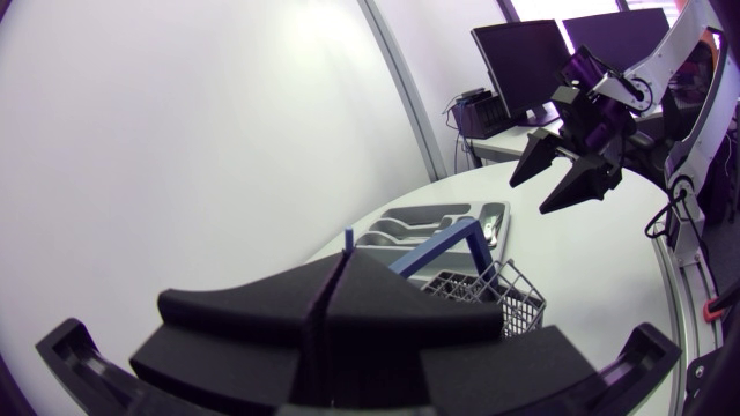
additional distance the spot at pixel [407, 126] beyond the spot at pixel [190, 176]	0.722 m
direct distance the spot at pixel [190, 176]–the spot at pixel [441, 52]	2.021 m
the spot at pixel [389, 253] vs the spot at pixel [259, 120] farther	the spot at pixel [259, 120]
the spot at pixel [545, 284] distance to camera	0.319 m
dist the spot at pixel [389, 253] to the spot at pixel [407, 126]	0.897 m
